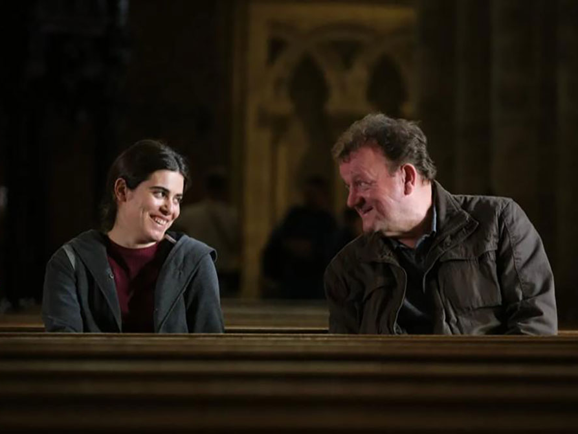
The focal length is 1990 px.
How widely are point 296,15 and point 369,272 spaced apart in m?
24.8

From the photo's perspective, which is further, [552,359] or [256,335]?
[256,335]

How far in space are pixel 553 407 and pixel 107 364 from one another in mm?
806

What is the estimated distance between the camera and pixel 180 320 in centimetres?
569

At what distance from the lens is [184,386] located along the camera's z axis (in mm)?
3092

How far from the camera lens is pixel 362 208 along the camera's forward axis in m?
5.83

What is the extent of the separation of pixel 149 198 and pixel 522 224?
1094 millimetres

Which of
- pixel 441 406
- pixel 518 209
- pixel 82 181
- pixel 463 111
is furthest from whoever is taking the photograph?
pixel 82 181

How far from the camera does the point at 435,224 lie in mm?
5831

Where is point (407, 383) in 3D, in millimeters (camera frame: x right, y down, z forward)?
(188, 264, 3157)

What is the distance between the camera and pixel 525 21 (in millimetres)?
17719

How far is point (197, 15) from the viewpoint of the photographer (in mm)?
30734

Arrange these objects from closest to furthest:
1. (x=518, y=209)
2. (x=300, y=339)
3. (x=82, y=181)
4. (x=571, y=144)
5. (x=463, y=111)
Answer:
(x=300, y=339), (x=518, y=209), (x=571, y=144), (x=463, y=111), (x=82, y=181)

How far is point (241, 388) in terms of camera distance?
10.1 feet

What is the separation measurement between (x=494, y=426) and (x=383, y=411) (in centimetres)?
20

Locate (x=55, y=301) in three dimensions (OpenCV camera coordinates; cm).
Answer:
(-65, 23, 553)

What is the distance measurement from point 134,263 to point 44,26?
9.39 meters

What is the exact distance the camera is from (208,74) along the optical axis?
30.3 metres

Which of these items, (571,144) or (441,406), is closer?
(441,406)

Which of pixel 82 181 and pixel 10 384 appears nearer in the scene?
pixel 10 384

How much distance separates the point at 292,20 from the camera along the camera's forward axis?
30.4m

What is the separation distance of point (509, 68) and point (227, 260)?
9.99 feet

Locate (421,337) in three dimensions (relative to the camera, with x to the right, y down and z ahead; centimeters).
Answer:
(28, 26, 421)
